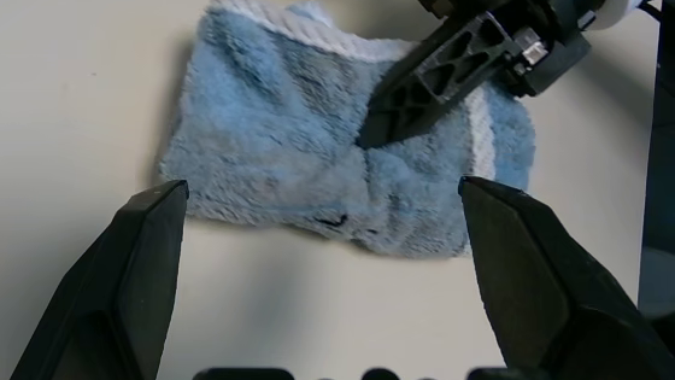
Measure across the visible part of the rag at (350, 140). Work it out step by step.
Physical span ≈ 9.4 cm
Endpoints: (331, 237), (371, 39)
Span in pixels = √((371 − 331)² + (237 − 39)²) = 202 px
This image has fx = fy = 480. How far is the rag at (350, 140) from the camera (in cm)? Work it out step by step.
Distance from the camera = focal length × physical span ÷ span in pixels = 480 × 9.4 ÷ 202 = 22.3 cm
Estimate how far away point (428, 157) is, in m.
0.226
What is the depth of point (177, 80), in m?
0.251
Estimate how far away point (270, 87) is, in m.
0.206
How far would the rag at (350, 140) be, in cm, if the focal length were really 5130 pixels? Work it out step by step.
Distance from the camera = focal length × physical span ÷ span in pixels = 5130 × 9.4 ÷ 202 = 238.7 cm
